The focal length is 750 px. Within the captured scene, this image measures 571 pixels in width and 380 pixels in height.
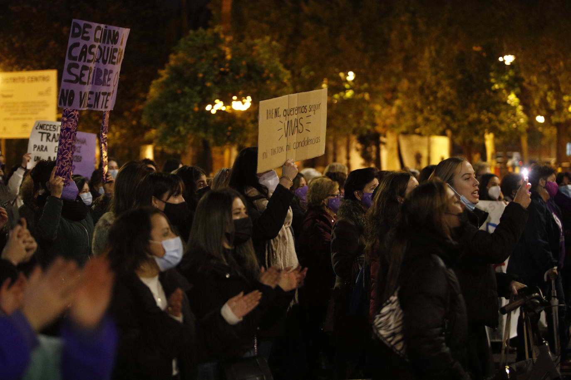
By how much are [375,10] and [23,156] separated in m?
21.3

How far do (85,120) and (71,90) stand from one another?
70.9 feet

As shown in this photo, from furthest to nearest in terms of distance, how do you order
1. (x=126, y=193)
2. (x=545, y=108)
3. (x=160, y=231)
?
(x=545, y=108)
(x=126, y=193)
(x=160, y=231)

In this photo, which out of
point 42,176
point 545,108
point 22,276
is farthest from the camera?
point 545,108

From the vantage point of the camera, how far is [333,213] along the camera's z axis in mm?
6973

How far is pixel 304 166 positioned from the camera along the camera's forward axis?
1337 inches

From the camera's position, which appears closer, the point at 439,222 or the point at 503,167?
the point at 439,222

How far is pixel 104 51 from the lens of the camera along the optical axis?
7.70 meters

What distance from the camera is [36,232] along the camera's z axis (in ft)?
18.9

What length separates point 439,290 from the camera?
3.58 meters

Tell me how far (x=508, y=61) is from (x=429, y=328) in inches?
1040

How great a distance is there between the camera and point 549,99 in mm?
27703

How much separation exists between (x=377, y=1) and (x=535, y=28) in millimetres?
6063

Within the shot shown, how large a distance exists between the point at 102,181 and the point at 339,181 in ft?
9.43

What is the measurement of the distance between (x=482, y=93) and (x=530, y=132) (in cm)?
3978

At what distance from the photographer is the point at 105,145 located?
8.23 m

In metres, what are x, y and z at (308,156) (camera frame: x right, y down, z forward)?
(0.19, -0.28, 6.21)

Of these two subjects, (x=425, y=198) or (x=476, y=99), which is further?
(x=476, y=99)

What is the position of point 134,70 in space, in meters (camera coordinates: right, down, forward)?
(-6.04, -4.78, 29.84)

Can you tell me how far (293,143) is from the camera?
6199 mm

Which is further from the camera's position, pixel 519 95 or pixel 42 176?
pixel 519 95

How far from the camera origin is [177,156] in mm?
32344

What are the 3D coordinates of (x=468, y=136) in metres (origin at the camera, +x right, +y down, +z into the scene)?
(7.65, -2.24, 31.22)
